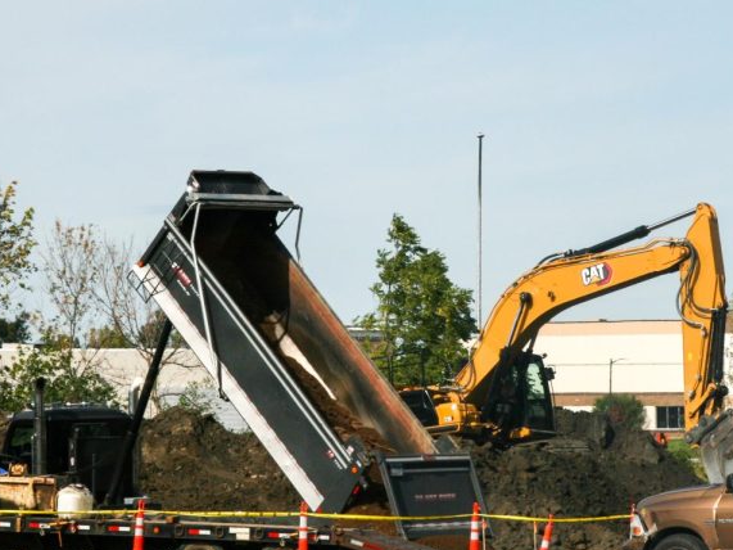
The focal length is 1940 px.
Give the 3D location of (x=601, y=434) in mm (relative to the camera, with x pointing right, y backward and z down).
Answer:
(5444, -44901, 3706)

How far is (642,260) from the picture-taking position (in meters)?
36.5

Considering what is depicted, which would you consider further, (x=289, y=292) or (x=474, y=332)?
(x=474, y=332)

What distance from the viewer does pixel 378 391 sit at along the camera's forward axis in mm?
28772

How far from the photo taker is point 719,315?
34.8 meters

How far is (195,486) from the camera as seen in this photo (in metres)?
36.8

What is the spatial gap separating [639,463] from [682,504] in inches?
808

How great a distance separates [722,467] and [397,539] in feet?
25.2

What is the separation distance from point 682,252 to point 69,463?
12.4 meters

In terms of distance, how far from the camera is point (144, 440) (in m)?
38.6

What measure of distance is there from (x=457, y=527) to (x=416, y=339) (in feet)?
141

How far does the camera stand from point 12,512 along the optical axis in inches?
1102

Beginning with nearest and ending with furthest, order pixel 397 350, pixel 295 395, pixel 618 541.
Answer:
pixel 295 395
pixel 618 541
pixel 397 350

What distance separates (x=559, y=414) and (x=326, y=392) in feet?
64.7

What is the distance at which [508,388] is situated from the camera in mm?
39146

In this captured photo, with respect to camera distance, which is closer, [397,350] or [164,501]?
[164,501]

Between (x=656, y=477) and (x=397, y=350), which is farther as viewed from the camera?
(x=397, y=350)

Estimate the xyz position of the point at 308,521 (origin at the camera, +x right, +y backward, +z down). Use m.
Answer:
(-0.76, -25.73, 3.25)

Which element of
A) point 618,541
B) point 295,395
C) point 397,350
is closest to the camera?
point 295,395

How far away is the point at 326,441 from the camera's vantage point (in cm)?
2586

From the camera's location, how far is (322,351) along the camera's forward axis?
29161mm

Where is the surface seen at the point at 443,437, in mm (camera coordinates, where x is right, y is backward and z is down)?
(1277, -32204, 2692)

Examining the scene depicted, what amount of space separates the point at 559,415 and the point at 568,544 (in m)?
12.4
